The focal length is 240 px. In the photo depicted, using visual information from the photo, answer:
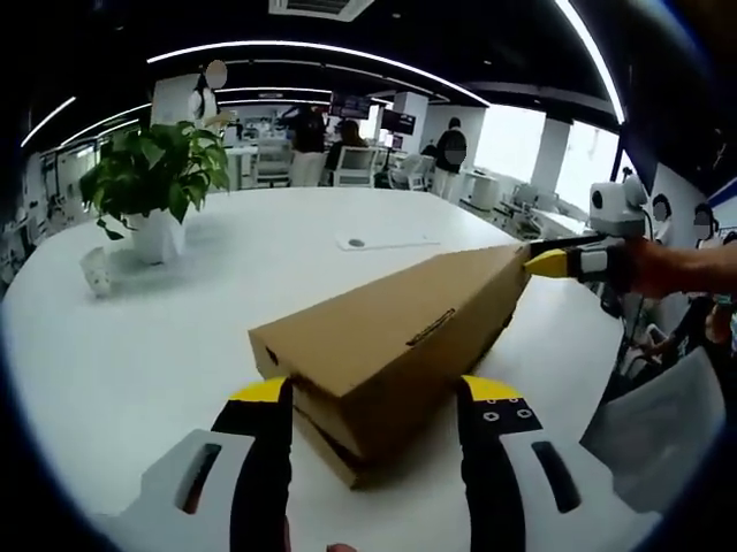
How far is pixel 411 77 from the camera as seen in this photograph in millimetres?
4320

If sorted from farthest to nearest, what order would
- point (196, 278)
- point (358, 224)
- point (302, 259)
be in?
point (358, 224)
point (302, 259)
point (196, 278)

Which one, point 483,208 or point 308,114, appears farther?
point 483,208

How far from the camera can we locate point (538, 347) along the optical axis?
353 mm

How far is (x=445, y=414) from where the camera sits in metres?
0.24

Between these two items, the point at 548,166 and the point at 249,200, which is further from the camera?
the point at 548,166

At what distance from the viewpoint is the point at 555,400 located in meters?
0.26

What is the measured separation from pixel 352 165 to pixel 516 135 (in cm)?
416.6

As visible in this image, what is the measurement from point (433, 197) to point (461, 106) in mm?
5938

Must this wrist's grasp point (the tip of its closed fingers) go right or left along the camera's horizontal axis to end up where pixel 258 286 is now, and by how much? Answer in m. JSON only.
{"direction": "left", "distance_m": 0.202}

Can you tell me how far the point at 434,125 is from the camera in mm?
5913

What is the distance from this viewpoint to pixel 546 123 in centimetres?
343.6

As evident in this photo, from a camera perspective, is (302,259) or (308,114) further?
(308,114)

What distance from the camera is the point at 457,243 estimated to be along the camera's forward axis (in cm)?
70.2

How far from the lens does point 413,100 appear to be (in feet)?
17.10

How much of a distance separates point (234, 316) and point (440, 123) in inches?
284.11

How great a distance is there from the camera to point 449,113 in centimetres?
544.2

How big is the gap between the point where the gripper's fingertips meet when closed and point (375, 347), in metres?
0.02

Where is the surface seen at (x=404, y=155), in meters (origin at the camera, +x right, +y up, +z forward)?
(0.418, 1.828, 3.427)

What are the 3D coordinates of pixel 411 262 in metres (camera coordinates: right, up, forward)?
(0.077, 0.026, 0.546)

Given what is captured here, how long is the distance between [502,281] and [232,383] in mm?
301

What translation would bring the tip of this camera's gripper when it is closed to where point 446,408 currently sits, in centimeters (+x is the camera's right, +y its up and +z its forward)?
(8.3, -10.8, 12.2)

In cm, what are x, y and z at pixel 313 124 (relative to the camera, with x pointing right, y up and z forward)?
(-70.8, 165.7, 226.3)

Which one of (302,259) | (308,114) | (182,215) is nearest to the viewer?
(182,215)

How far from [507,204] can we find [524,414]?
16.122ft

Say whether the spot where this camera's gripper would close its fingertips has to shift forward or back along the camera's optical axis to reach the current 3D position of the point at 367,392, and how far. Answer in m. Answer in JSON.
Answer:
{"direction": "back", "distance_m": 0.038}

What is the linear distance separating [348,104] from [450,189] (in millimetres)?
2090
